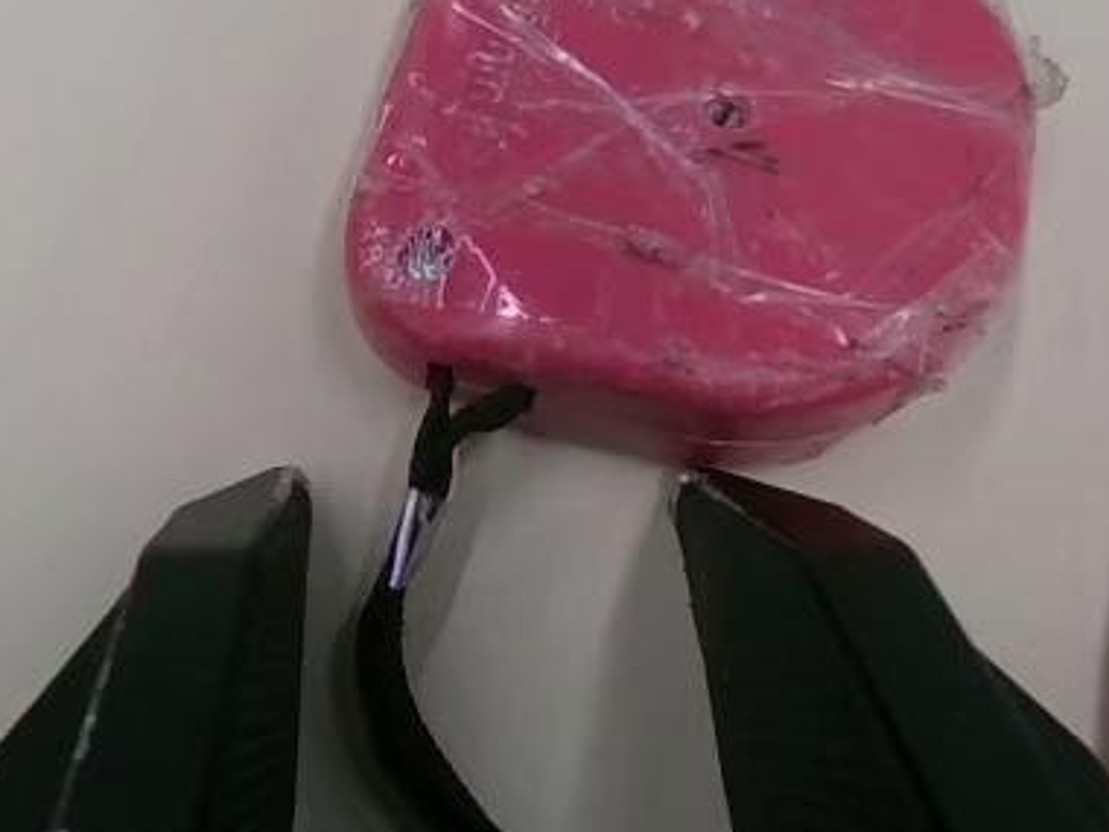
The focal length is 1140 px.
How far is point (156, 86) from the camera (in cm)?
12.2
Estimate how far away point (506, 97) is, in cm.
10.6
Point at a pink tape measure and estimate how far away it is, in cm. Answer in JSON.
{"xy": [696, 191], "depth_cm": 10.1}
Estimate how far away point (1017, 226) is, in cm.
9.9
